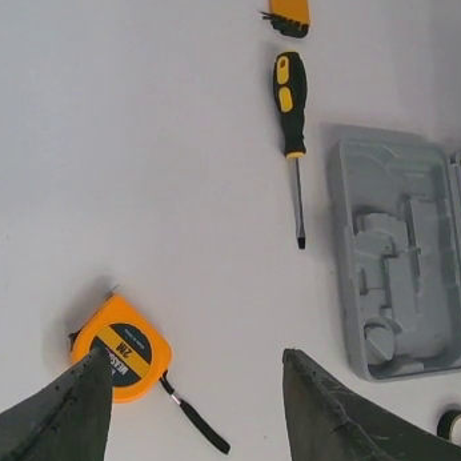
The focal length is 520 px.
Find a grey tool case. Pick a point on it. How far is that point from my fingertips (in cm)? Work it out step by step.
Where the fingertips would meet: at (196, 362), depth ≈ 14.9 cm
Grey tool case: at (417, 289), depth ≈ 44.5 cm
Forward = object depth - fingertip depth = 44.5 - 14.9 = 29.6 cm
Right of the fingertips ≈ 18.6 cm
Down from the fingertips ≈ -2.6 cm
Total distance = √(forward² + right² + down²) = √(29.6² + 18.6² + (-2.6)²) = 35.1 cm
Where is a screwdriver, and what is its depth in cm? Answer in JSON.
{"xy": [289, 73], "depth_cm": 40.7}
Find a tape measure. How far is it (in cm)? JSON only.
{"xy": [117, 329], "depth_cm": 33.2}
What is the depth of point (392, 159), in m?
0.451
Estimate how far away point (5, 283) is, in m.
0.328
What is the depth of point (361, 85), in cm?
46.3
